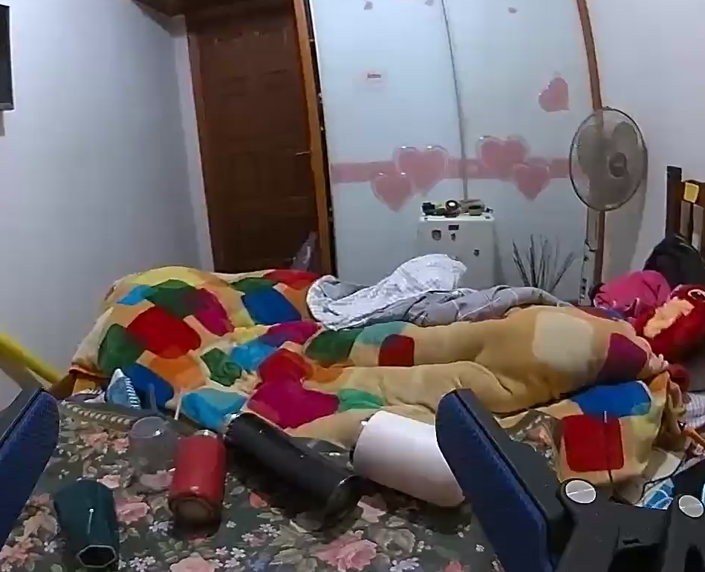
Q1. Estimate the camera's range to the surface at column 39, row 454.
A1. 8.7 centimetres.

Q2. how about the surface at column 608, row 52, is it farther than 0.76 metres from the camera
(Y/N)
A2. Y.

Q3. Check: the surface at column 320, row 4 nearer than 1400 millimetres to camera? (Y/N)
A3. N.

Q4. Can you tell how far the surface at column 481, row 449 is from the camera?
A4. 10.0 centimetres.

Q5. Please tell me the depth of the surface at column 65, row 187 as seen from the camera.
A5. 169.6 centimetres.

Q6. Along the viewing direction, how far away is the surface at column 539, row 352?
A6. 80.2 centimetres.

